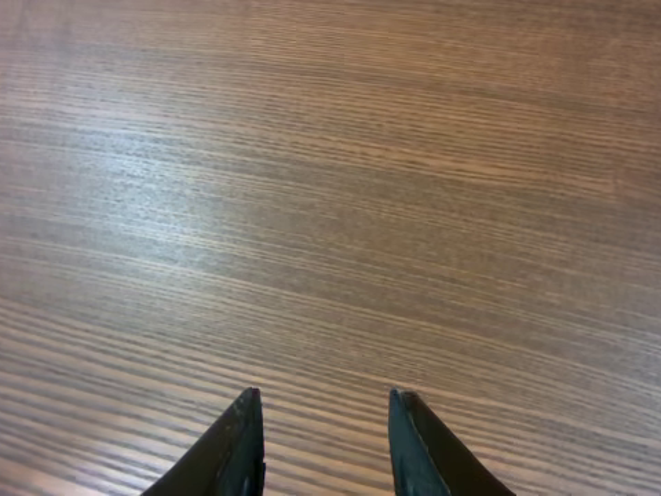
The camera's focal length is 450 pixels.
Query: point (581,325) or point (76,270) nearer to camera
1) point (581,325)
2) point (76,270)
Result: 1) point (581,325)
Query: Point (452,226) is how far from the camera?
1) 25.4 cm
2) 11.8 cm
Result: 1) 25.4 cm
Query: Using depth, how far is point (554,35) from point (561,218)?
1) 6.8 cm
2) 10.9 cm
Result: 2) 10.9 cm
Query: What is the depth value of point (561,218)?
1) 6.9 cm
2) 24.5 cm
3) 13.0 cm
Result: 2) 24.5 cm
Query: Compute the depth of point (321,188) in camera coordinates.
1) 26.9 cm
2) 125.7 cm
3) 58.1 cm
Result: 1) 26.9 cm
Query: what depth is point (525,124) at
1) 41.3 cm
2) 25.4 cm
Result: 2) 25.4 cm
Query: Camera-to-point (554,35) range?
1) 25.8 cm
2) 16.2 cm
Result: 1) 25.8 cm
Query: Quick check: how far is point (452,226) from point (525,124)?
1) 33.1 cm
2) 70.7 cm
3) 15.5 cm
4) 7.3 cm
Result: 4) 7.3 cm
